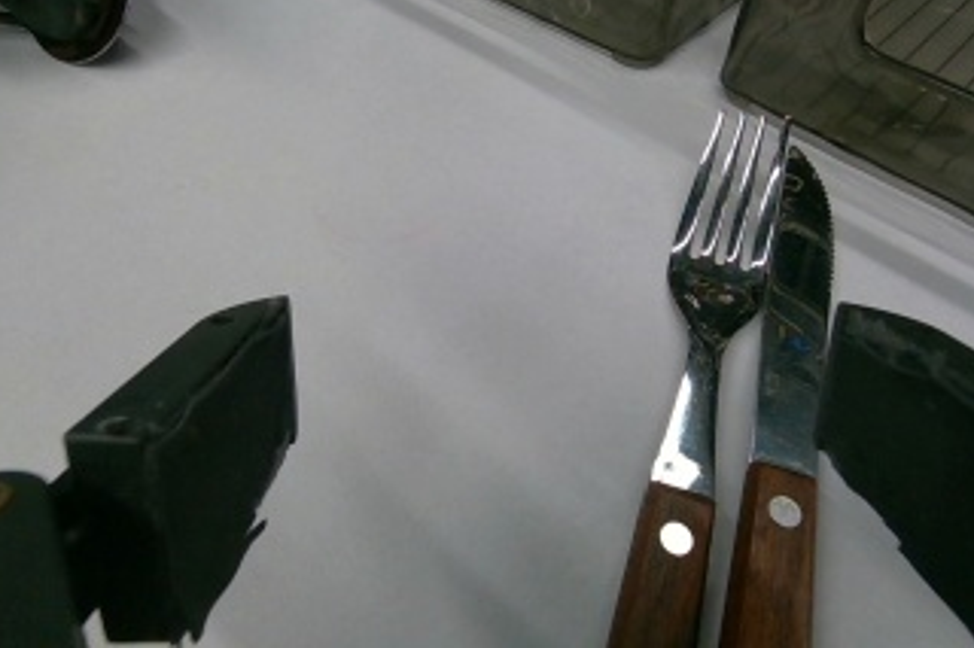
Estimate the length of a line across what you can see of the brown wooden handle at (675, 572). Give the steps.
Real size ≈ 1.3 cm
Opposite edges: (627, 563), (705, 579)
Size in pixels = √((705 - 627)² + (579 - 563)²) = 80 px
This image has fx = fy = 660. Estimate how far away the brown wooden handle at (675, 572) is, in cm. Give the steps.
Distance from the camera = focal length · real size / size in pixels = 660 · 1.3 / 80 = 10.7 cm
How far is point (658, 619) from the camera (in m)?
0.111
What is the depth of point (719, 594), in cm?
12.1
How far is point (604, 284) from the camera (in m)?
0.166
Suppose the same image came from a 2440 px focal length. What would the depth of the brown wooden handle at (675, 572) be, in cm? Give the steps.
Distance from the camera = focal length · real size / size in pixels = 2440 · 1.3 / 80 = 39.6 cm
